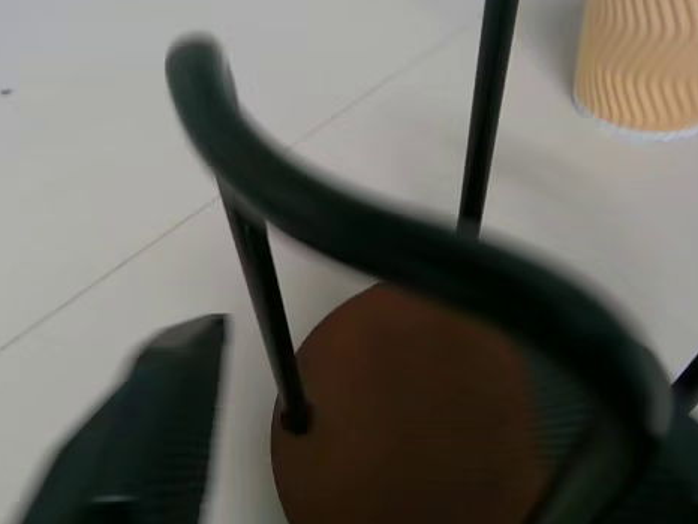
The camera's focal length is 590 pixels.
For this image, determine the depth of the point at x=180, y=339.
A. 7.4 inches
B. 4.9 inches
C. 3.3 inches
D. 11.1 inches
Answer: C
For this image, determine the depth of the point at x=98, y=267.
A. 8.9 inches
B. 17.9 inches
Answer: A
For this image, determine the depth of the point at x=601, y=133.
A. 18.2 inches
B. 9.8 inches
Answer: B
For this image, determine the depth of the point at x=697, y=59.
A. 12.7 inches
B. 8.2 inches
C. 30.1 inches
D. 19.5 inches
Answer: B
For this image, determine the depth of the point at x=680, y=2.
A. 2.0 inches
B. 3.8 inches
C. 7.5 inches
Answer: C
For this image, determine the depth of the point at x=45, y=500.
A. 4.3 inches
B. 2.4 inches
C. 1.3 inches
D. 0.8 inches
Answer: B
